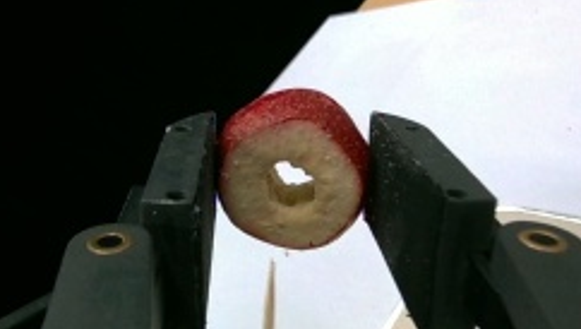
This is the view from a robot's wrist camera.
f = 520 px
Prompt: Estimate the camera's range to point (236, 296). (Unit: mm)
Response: 372 mm.

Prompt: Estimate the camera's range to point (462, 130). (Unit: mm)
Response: 349 mm.

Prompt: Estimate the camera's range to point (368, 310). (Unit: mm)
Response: 295 mm.

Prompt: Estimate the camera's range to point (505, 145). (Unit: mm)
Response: 317 mm.

